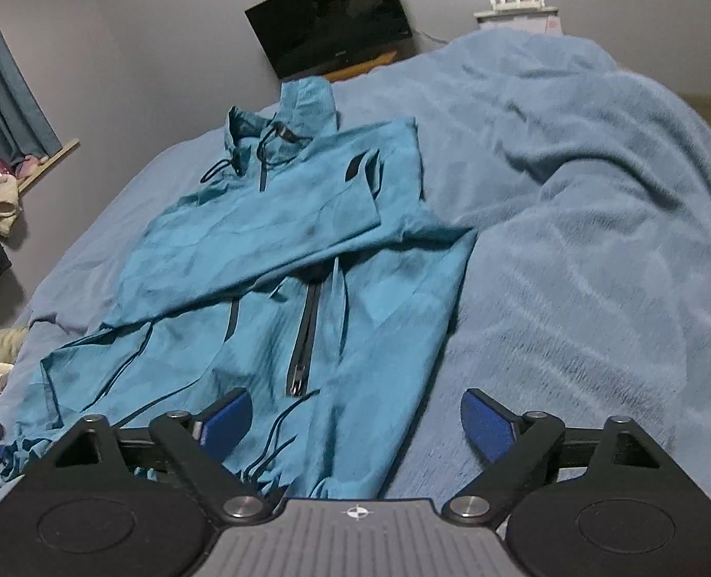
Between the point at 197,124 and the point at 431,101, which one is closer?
the point at 431,101

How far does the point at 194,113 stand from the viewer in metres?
2.60

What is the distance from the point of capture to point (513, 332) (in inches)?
9.64

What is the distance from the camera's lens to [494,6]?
169.4 centimetres

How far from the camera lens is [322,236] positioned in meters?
0.55

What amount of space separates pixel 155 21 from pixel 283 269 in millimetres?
2852

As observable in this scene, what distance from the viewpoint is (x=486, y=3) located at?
5.585 feet

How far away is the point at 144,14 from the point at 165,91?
703 mm

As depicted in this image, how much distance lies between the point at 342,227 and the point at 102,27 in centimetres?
316.9

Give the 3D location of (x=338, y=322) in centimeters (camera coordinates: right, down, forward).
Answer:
(-1.8, 3.7, 41.7)

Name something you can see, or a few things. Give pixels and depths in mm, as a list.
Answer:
- dark zipper (305,334): 434 mm
- teal jacket (262,251): 602 mm
- dark television (329,25): 1834 mm
- bed (587,251): 288 mm

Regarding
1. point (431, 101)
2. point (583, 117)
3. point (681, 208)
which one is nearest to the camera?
point (681, 208)

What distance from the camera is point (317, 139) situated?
77.9 cm

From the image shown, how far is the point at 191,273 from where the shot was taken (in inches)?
25.58

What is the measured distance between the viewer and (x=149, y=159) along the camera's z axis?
2.57m

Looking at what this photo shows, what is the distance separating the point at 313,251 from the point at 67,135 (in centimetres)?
250.9

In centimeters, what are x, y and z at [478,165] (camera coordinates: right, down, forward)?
(18.8, -19.0, 55.1)

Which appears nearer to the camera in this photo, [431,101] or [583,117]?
[583,117]
